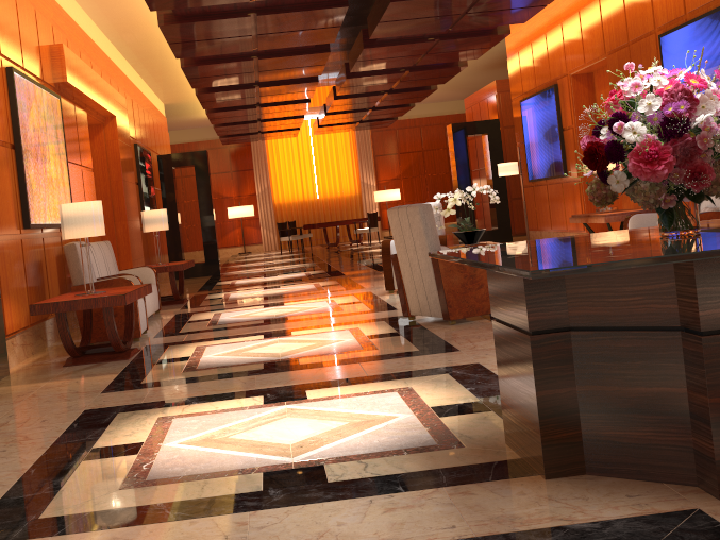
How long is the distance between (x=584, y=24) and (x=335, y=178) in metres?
17.4

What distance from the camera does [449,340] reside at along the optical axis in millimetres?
6583

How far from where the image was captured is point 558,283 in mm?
3188

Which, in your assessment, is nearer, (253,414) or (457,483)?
(457,483)

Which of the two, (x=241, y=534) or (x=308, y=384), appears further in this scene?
(x=308, y=384)

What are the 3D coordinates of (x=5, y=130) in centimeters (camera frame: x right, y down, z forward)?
(-306, -121, 795)

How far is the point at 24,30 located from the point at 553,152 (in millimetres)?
8901

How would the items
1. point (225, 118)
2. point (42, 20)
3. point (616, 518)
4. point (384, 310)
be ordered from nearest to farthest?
point (616, 518), point (384, 310), point (42, 20), point (225, 118)

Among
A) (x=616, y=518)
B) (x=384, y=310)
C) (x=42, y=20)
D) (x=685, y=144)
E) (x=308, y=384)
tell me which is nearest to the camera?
(x=616, y=518)

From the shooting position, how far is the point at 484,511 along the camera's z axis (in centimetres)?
296

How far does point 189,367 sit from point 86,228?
1513 mm

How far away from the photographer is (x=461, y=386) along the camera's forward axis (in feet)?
16.2

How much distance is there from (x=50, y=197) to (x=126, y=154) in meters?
5.13

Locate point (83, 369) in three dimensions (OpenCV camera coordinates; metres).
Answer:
(-2.09, 0.75, 7.07)

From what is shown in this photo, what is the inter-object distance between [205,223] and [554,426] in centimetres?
1584

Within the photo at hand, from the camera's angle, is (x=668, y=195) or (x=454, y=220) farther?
(x=454, y=220)

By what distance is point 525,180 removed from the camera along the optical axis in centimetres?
1713

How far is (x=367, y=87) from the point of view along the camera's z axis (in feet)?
58.6

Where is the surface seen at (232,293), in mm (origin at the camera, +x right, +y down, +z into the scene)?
(-1789, 334, 13156)

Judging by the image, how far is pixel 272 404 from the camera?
497cm

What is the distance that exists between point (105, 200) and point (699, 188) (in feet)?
37.4

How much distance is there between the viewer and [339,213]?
30.3 meters

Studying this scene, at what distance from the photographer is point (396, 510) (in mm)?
3049
